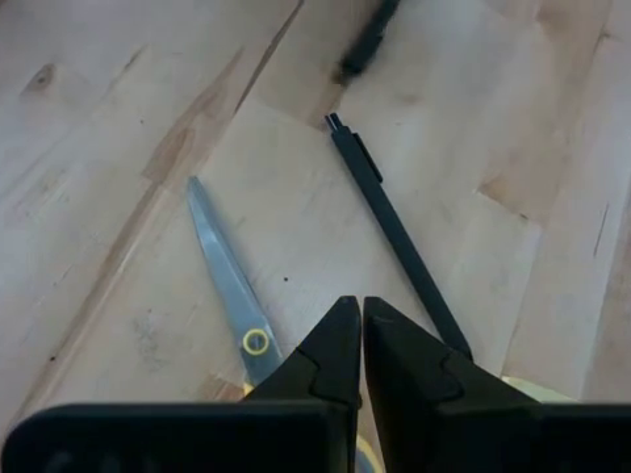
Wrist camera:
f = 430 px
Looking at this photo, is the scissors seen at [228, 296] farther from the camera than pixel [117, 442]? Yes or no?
yes

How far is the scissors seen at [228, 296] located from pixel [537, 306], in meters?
0.161

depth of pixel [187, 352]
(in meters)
0.183

